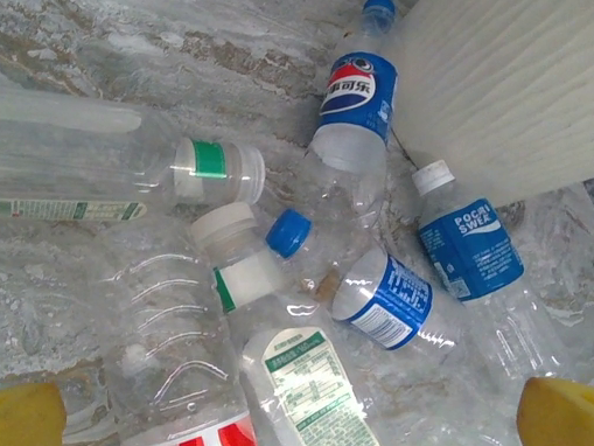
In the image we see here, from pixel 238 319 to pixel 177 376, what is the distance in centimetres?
5.8

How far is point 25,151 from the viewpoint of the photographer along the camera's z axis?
0.215 m

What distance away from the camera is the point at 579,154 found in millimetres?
342

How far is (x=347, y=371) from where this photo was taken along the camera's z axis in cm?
26.2

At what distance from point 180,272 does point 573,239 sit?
487 millimetres

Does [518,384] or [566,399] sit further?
[518,384]

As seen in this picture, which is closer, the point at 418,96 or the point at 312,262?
the point at 312,262

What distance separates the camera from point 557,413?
3.19 inches

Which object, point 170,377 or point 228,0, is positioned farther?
point 228,0

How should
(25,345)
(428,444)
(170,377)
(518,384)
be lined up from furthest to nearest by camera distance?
(518,384)
(428,444)
(25,345)
(170,377)

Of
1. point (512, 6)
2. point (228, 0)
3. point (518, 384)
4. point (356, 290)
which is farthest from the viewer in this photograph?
point (518, 384)

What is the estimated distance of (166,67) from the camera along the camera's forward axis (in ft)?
1.095

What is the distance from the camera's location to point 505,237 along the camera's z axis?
1.214ft

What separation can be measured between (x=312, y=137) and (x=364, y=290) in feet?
0.485

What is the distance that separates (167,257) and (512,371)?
0.336 meters

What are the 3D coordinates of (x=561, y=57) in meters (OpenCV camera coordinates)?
(0.173, -0.108, 0.304)

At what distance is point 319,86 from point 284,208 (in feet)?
0.420

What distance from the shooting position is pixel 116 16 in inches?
12.84

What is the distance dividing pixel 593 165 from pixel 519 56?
10.0 centimetres

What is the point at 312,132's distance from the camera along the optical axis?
38.6cm

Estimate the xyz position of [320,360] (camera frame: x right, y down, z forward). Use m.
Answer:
(0.013, 0.077, 0.254)

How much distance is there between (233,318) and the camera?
265 mm

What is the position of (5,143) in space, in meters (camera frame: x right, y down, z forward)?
(-0.138, -0.038, 0.211)
